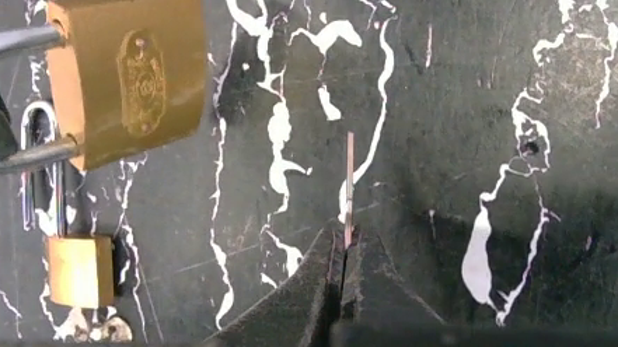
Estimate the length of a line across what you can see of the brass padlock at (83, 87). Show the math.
Actual size ≈ 4.5 cm
Edge pixels: (55, 2), (108, 161)
Size in the image = √((108 - 55)² + (161 - 2)²) = 168 px
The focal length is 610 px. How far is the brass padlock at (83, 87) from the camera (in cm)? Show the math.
Depth = focal length × actual size / size in the image = 610 × 4.5 / 168 = 16.3 cm
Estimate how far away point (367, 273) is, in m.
0.109
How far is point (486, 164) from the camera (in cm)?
16.5
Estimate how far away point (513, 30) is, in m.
0.158
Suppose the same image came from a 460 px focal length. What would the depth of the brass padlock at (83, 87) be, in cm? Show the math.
Depth = focal length × actual size / size in the image = 460 × 4.5 / 168 = 12.3 cm
